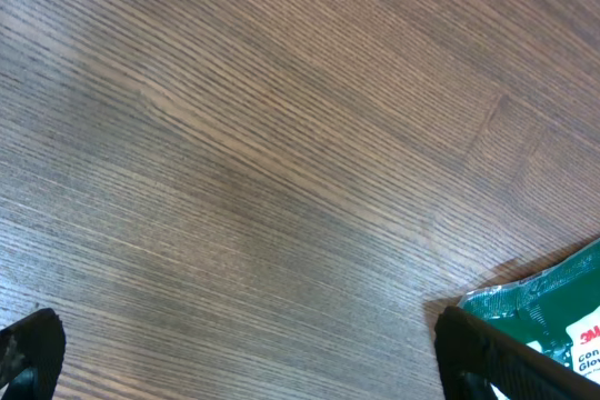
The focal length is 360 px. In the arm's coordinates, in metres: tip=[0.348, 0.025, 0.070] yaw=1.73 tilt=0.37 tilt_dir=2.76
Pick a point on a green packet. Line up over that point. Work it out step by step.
Green packet: at (546, 309)
Going straight down, the gripper lands at: (217, 245)
Gap right in the image ≈ 0.200 m
Gap up in the image ≈ -0.048 m
Image right, in the arm's axes = (cos(yaw), sin(yaw)) = (cos(1.73), sin(1.73)) = (-0.159, 0.987)
Image up, in the arm's axes = (-sin(yaw), cos(yaw)) = (-0.987, -0.159)
Move = gap right · image right + gap up · image up = 0.200 · (-0.159, 0.987) + (-0.048) · (-0.987, -0.159) = (0.016, 0.205) m
New position = tip + move = (0.348, 0.025) + (0.016, 0.205) = (0.364, 0.230) m
Length of the move = √(0.016² + 0.205²) = 0.206 m
Lined up before moving (within 0.02 m)? 0.206 ≥ 0.02, so no
